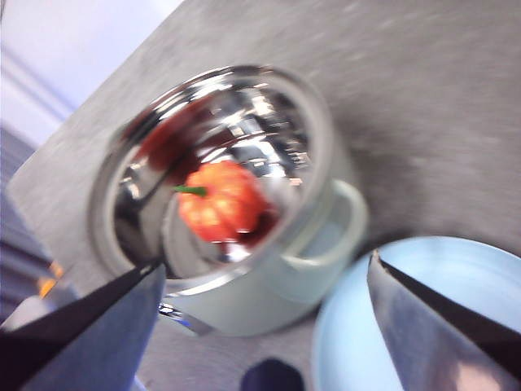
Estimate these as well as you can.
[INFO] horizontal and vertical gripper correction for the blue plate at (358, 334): Right 8 cm, down 16 cm
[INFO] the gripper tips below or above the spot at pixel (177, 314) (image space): Above
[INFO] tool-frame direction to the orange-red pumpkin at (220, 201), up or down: Down
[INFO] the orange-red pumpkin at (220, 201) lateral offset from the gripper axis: Left 4 cm
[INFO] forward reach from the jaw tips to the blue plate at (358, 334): 14 cm
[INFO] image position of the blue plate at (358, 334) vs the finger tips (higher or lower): Lower
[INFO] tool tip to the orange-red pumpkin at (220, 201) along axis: 19 cm
